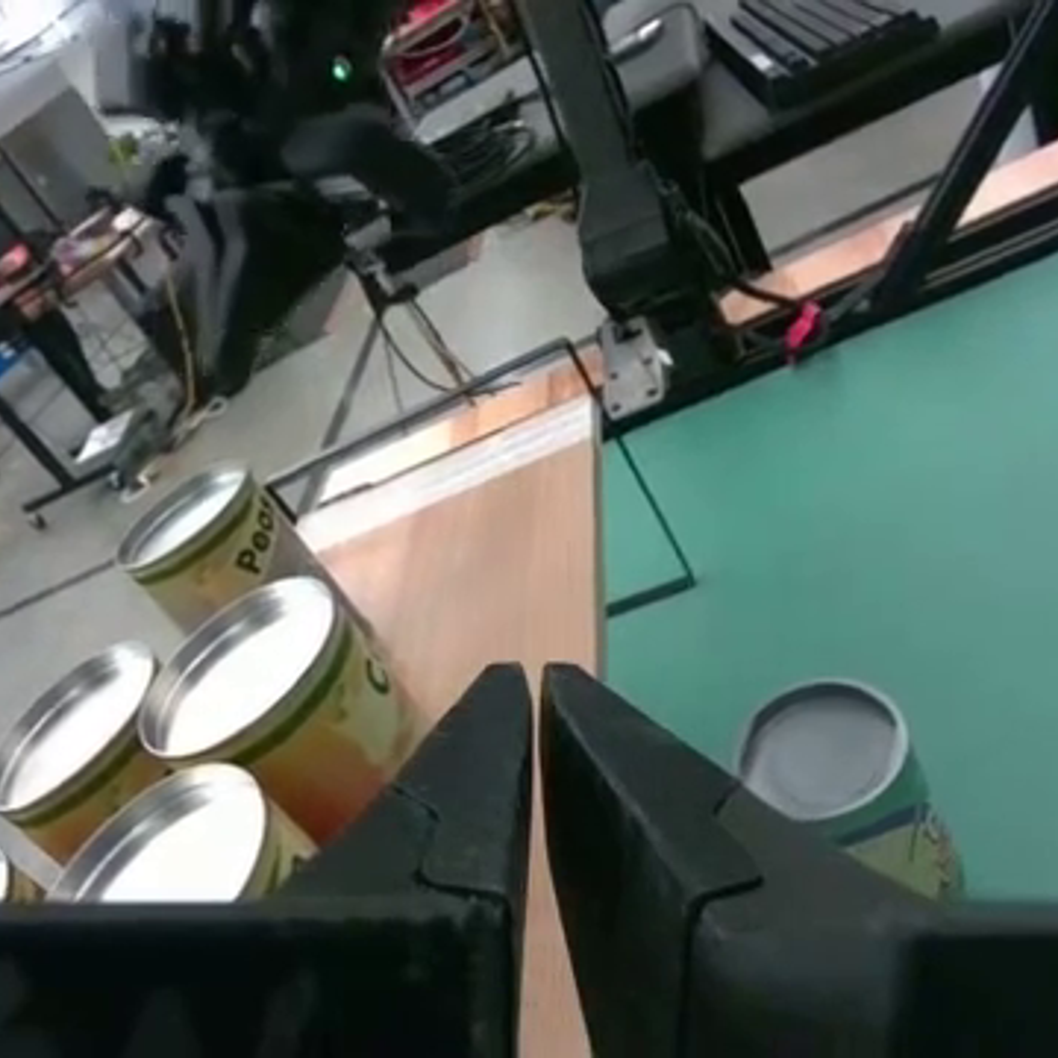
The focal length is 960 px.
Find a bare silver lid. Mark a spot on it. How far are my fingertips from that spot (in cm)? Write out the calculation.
Where the fingertips would meet: pixel (535, 704), depth ≈ 11.0 cm
Bare silver lid: pixel (245, 659), depth ≈ 27.6 cm
Forward = object depth - fingertip depth = 27.6 - 11.0 = 16.6 cm
Right of the fingertips ≈ -6.8 cm
Down from the fingertips ≈ 1.6 cm
Distance = sqrt(forward^2 + right^2 + down^2) = sqrt(16.6^2 + (-6.8)^2 + 1.6^2) = 18.0 cm
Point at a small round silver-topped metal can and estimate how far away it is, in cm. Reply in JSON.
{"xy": [198, 847], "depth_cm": 21.7}
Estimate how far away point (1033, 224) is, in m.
0.66
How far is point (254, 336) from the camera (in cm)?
41.3
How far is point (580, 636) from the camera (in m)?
0.36
